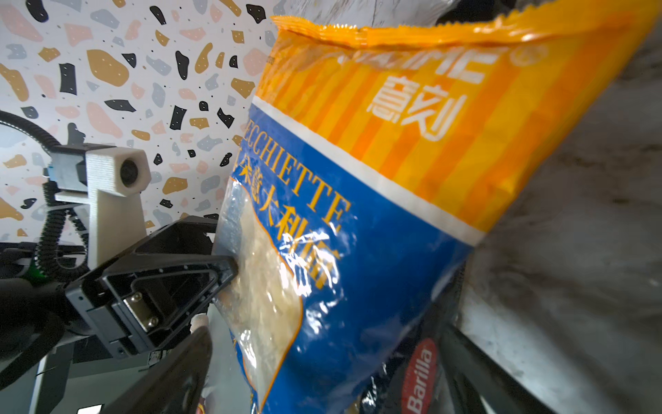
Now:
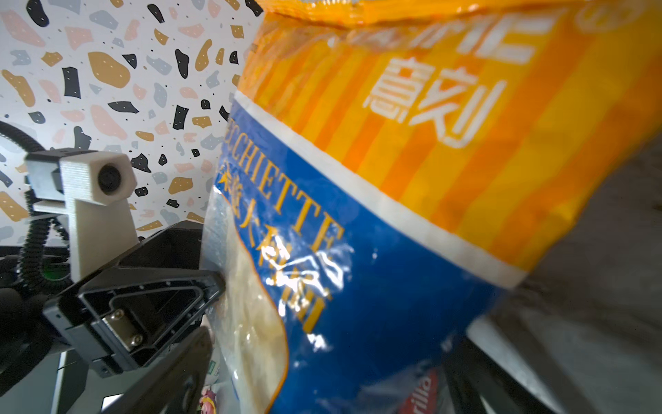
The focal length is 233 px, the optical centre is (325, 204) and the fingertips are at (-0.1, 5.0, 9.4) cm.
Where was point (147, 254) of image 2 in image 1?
[159, 244]
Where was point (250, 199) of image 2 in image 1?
[269, 186]
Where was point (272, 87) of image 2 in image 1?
[290, 94]
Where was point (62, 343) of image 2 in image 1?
[71, 331]
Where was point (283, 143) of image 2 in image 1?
[301, 139]
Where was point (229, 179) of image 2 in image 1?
[249, 171]
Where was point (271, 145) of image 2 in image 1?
[290, 141]
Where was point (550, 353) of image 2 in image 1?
[533, 325]
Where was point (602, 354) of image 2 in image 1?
[574, 322]
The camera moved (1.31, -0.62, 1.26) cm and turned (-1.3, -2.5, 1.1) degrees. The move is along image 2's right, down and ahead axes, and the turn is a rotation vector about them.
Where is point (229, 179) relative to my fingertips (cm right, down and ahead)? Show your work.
In image 1: (249, 171)
Lens distortion: small
Corrected for the turn = (249, 171) rotated by (1.3, 2.5, -1.1) degrees = (259, 167)
Shift in x = 259 − 229 = 30 px
Pixels from centre = 259 − 325 = -66 px
Depth = (focal length × move right − pixels from centre × move ahead) / shift = (233 × 1.31 − (-66) × 1.26) / 30 = (305.23 − (-83.16)) / 30 = 388.39 / 30 = 12.9 cm
Right of the camera = (x − centre x) × depth / focal length = (229 − 325) × 12.9 / 233 = -5.3 cm
Down from the camera = (y − centre y) × depth / focal length = (179 − 204) × 12.9 / 233 = -1.4 cm
Offset = (right, down, depth) − fingertips = (-5.3, -1.4, 12.9) − (-0.1, 5.0, 9.4) = (-5.2, -6.4, 3.5) cm
Would the fingertips close on that exact spot? no
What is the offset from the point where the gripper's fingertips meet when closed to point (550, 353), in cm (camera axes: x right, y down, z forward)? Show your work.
In image 1: (533, 325)
Lens distortion: small
Corrected for the turn = (533, 325) rotated by (1.3, 2.5, -1.1) degrees = (552, 319)
Shift in y = 319 − 353 = -34 px
Pixels from centre = 319 − 204 = 115 px
Depth = (focal length × move down − pixels from centre × move ahead) / shift = (233 × (-0.62) − 115 × 1.26) / (-34) = (-144.46 − 144.9) / (-34) = -289.36 / (-34) = 8.5 cm
Right of the camera ≈ 8.2 cm
Down from the camera ≈ 5.1 cm
Offset = (right, down, depth) − fingertips = (8.2, 5.1, 8.5) − (-0.1, 5.0, 9.4) = (8.3, 0.1, -0.9) cm
Would the fingertips close on that exact spot? no
